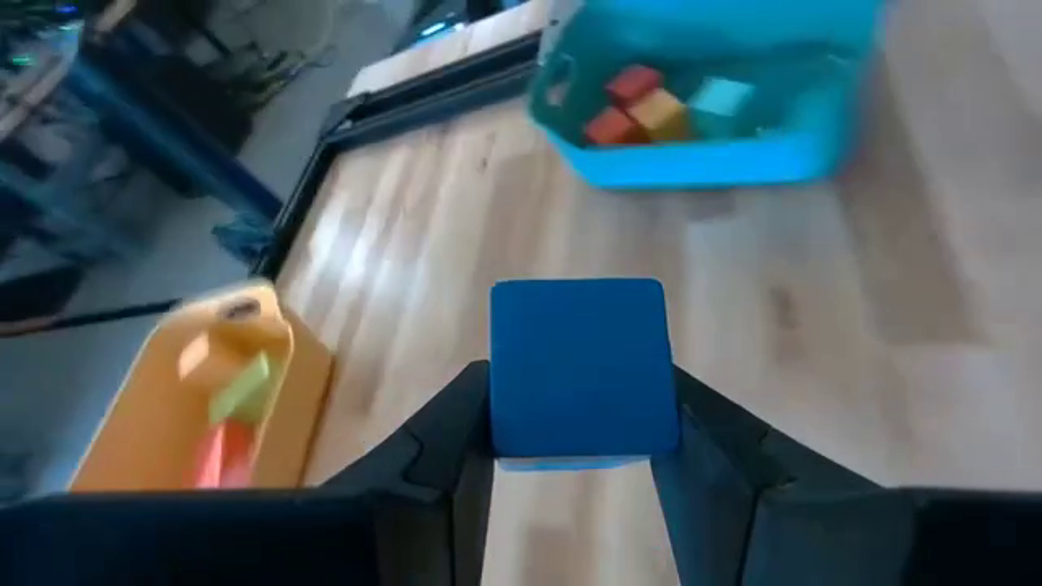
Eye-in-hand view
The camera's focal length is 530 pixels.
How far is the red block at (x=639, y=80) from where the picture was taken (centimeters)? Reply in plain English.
The z-distance from the camera to the red block at (x=639, y=80) is 40.0 centimeters.
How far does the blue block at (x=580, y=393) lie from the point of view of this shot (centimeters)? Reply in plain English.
From the lens, the blue block at (x=580, y=393) is about 8.3 centimeters away.
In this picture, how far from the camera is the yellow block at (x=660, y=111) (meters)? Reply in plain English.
In this image, the depth of the yellow block at (x=660, y=111) is roughly 0.372 meters.
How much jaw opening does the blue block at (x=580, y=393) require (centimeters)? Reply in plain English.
For the blue block at (x=580, y=393), the width is 2.9 centimeters.
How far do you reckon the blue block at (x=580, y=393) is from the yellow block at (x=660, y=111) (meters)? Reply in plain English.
The blue block at (x=580, y=393) and the yellow block at (x=660, y=111) sit about 0.336 meters from each other.
